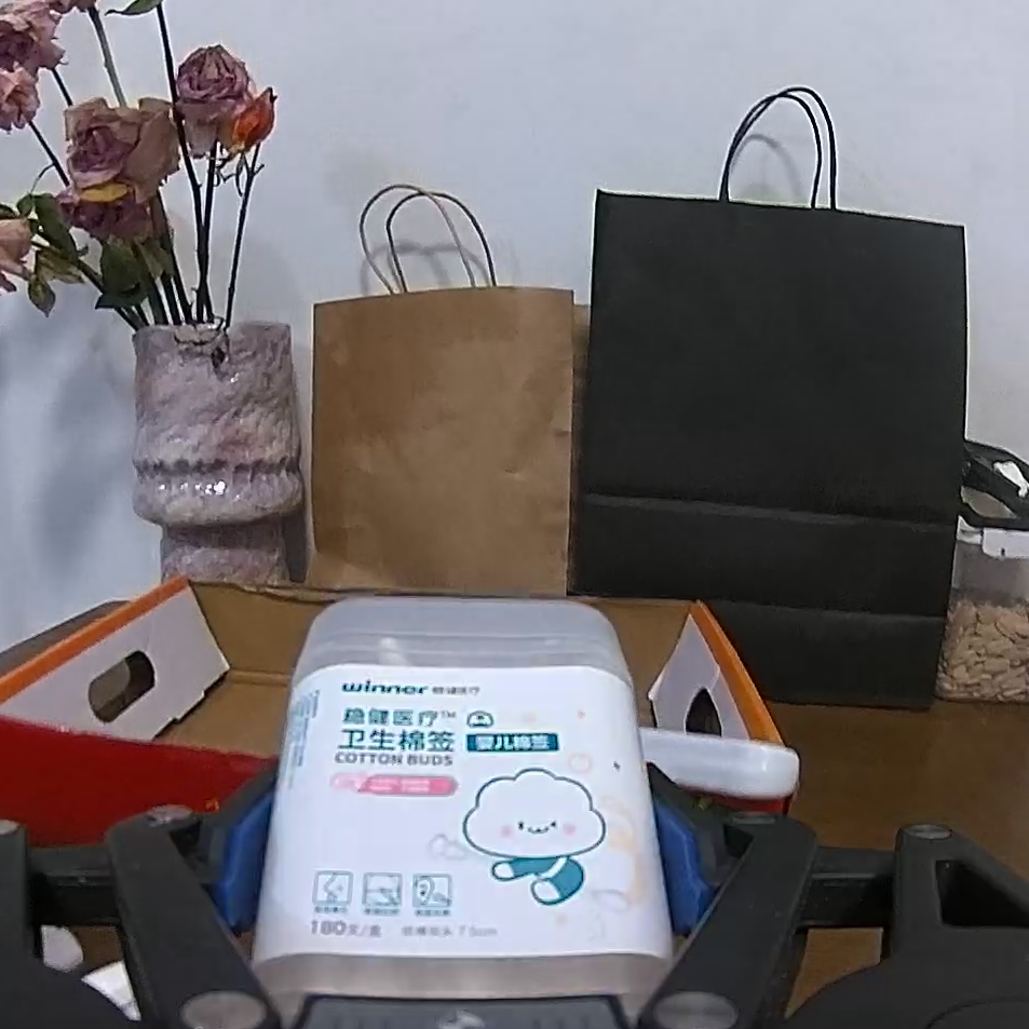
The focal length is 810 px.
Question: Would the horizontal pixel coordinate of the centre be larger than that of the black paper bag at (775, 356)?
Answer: No.

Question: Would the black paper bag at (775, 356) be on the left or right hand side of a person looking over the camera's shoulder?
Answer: Right.

